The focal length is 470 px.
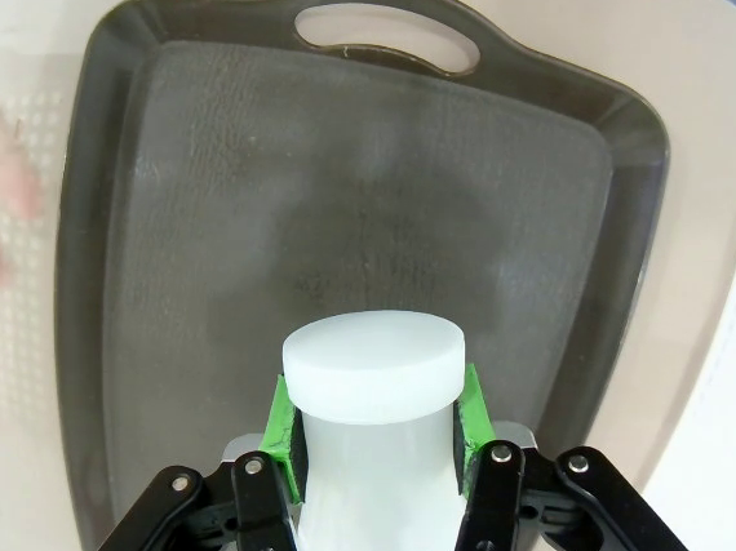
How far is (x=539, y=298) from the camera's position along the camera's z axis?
22.6 cm

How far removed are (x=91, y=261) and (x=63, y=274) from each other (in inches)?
0.66

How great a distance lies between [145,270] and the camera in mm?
225

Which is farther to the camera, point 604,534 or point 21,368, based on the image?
point 21,368

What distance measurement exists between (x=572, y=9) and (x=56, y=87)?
0.280 meters

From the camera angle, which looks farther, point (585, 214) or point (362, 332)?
point (585, 214)

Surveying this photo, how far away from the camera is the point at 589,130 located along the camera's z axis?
20.7cm

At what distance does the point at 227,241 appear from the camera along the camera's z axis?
0.222 meters

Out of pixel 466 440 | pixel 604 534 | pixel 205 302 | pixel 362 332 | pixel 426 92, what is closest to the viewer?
pixel 604 534

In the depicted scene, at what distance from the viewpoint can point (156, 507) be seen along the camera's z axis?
85 mm

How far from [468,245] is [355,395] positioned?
127 mm

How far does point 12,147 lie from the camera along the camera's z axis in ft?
0.695

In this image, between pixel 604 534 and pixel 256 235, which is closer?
pixel 604 534

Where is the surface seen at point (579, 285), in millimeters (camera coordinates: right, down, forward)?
(109, 5, 224)

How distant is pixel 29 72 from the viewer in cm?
20.3

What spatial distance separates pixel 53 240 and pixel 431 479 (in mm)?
236

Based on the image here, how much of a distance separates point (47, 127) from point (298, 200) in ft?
0.512

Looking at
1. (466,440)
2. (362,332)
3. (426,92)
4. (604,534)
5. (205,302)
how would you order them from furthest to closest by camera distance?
(205,302), (426,92), (362,332), (466,440), (604,534)

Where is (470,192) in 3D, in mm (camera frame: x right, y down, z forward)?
(48, -39, 216)

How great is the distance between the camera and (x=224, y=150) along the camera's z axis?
213 millimetres

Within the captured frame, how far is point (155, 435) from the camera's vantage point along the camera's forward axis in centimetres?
24.6

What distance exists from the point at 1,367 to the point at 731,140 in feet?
1.595

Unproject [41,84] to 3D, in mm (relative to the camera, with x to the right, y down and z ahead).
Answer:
(-186, -111, 205)
